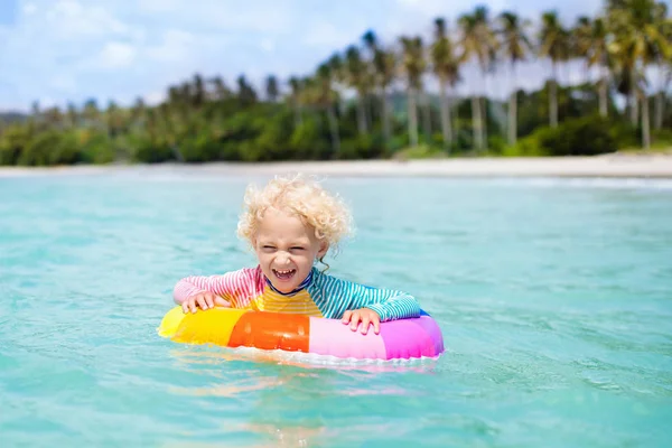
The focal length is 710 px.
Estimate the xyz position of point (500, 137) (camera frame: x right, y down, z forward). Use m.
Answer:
(10.39, -5.49, 44.75)

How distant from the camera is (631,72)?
114 ft

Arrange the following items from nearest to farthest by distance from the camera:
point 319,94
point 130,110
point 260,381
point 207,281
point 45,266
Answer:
point 260,381, point 207,281, point 45,266, point 319,94, point 130,110

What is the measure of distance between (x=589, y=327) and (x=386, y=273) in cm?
223

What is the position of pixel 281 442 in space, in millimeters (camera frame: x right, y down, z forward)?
(-176, 708, 2287)

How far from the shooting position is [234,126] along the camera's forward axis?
53.3 m

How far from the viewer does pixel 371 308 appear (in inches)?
129

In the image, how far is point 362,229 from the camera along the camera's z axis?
9.97m

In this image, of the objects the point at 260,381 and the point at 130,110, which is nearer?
the point at 260,381

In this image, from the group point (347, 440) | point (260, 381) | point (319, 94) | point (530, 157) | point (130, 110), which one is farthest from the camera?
point (130, 110)

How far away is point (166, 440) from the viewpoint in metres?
2.32

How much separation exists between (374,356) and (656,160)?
25.2m

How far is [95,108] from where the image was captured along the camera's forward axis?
75.2 meters

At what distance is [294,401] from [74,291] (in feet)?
10.0

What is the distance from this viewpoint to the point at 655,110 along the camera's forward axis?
4244cm

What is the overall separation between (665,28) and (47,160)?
1778 inches

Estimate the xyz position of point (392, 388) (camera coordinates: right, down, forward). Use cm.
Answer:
(23, 67, 290)

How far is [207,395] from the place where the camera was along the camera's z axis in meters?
2.77

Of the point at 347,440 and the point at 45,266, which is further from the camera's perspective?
the point at 45,266

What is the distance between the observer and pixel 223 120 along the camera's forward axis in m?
57.0

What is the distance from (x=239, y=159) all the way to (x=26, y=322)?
47.0 m

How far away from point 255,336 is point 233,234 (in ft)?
20.2

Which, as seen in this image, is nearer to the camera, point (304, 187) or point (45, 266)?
point (304, 187)
